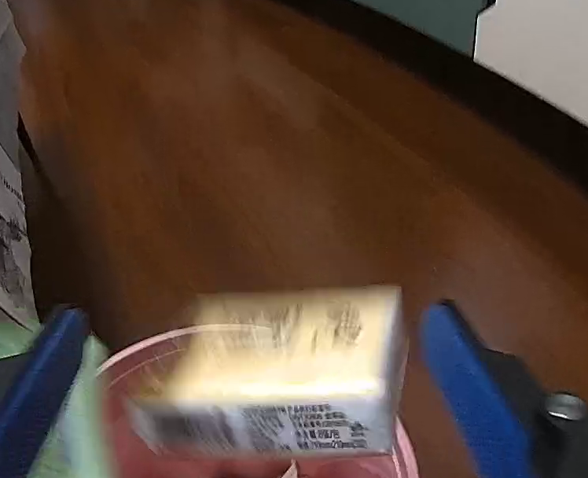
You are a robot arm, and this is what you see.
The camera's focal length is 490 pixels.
Tell me the distance from the viewpoint to the spot at (218, 267). Give it in centimeters. Leave out the unit. Answer: 76.6
What margin of depth does the spot at (50, 226) have over the spot at (159, 292) (centimeters)? Leave out the unit. Answer: 12.1
Quick one: depth of the spot at (339, 12) (centimeters)? Leave out the unit. Answer: 139.4
Tell me the distance from the camera to the spot at (159, 343). Give it in centimeters. Leave out the unit. Answer: 33.7
How far does the camera sit from the spot at (430, 189) (centimeters)? Leave out the unit. Answer: 83.5
How far does the spot at (6, 202) lie from the point of view of this shot (centimeters)? Leave out the unit. Answer: 52.3
